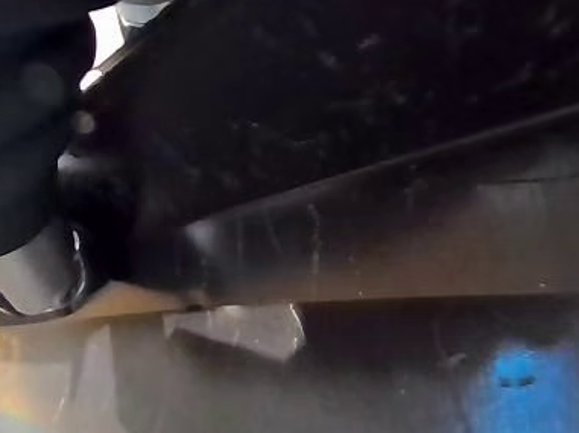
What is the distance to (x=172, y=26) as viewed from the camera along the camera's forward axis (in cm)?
7.5

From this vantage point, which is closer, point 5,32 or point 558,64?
point 5,32

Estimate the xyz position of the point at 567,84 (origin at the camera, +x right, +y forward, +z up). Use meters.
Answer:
(0.037, 0.073, 0.018)

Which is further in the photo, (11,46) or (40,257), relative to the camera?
(40,257)

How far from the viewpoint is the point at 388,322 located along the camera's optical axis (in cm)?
7.2

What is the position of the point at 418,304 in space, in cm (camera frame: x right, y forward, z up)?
(1.8, 7.1, -1.2)

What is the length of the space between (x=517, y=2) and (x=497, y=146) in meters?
0.019

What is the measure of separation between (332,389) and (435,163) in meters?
0.039

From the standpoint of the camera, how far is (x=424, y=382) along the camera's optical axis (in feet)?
0.213

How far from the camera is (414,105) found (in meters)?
0.080

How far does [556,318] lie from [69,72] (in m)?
0.068

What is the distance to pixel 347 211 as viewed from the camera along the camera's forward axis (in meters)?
0.086

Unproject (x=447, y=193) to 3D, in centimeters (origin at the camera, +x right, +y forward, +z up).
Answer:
(2.3, 7.7, 0.3)

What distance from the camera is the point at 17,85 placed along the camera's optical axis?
5.6 centimetres

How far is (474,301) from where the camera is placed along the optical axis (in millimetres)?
67

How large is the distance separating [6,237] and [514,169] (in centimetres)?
7.6

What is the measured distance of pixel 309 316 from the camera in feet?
0.262

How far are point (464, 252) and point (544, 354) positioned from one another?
0.017m

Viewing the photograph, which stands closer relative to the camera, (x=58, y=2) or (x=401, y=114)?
(x=58, y=2)

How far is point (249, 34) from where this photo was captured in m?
0.076
